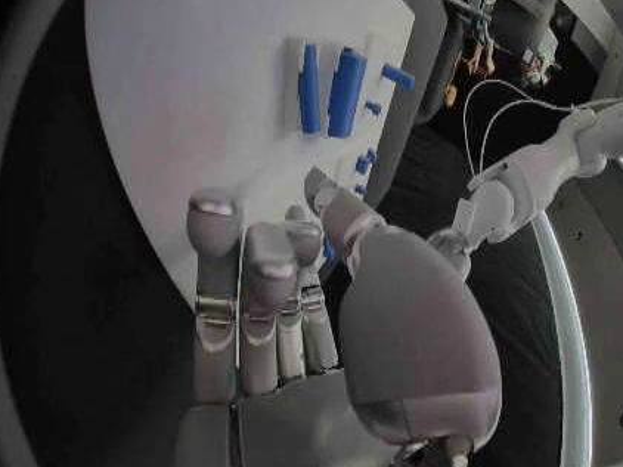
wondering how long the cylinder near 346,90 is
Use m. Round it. 0.06
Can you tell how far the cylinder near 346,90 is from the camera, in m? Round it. 0.14
